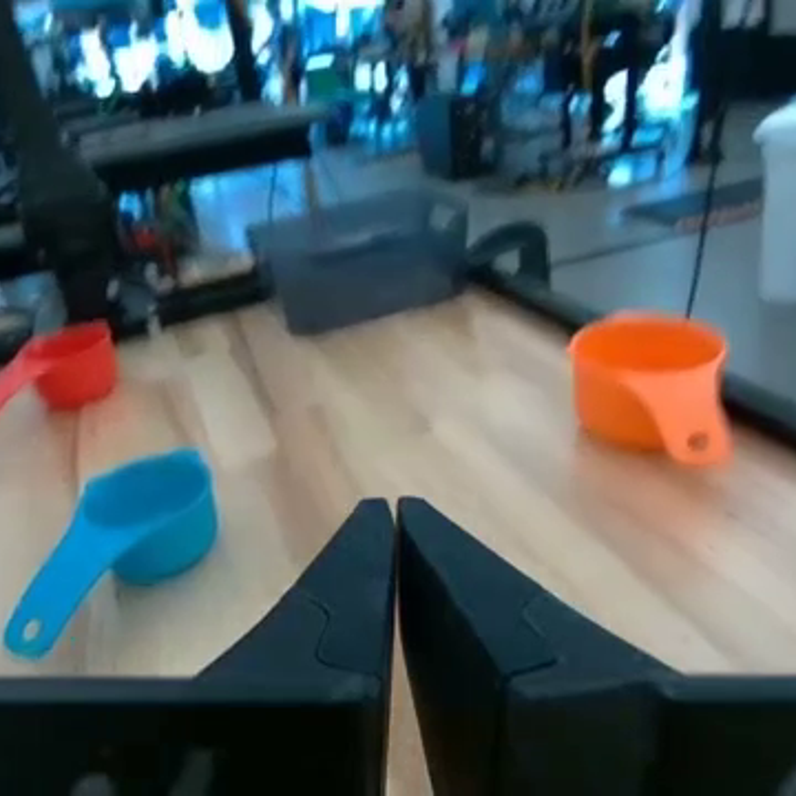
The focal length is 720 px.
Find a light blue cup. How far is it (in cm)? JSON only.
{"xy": [142, 531], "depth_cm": 35.4}
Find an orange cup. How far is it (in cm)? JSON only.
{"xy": [648, 357], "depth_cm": 44.7}
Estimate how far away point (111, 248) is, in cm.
70.1
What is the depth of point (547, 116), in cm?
492.8
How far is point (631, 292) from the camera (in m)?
2.883
